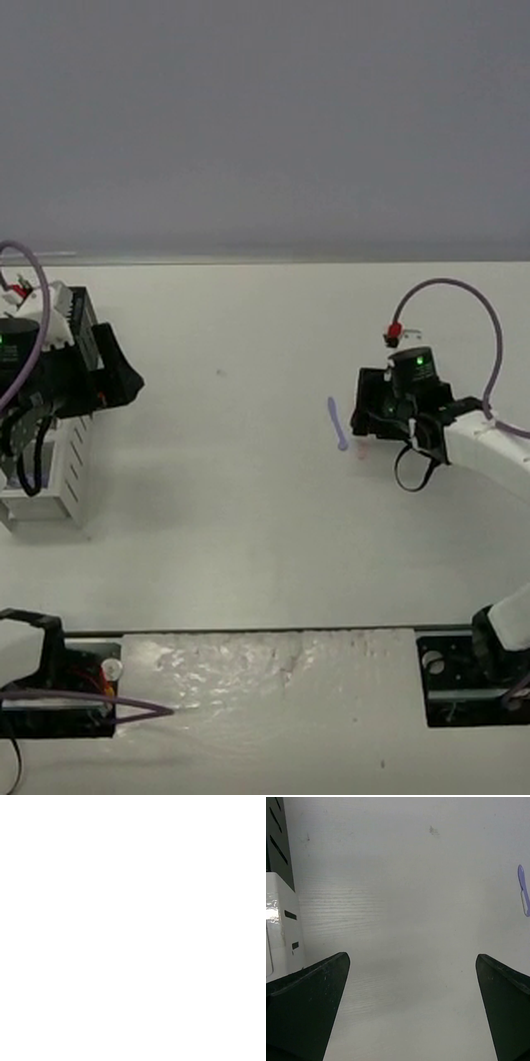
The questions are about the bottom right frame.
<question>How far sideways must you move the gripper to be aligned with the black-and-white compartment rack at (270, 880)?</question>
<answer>11.1 cm to the left, more or less.</answer>
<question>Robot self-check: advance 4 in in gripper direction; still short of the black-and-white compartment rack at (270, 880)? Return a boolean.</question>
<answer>false</answer>
